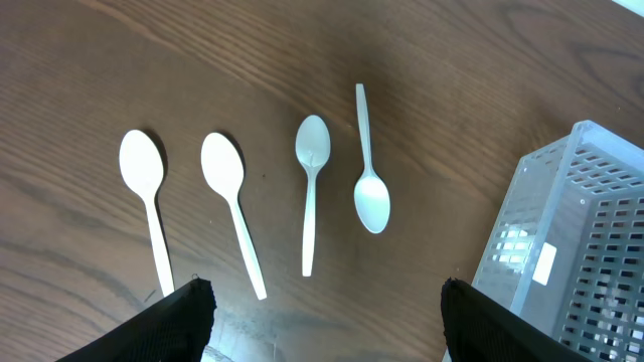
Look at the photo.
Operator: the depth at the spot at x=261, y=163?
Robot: ~0.341m
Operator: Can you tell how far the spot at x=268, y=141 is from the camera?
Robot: ~0.347m
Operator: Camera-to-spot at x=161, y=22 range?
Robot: ~0.354m
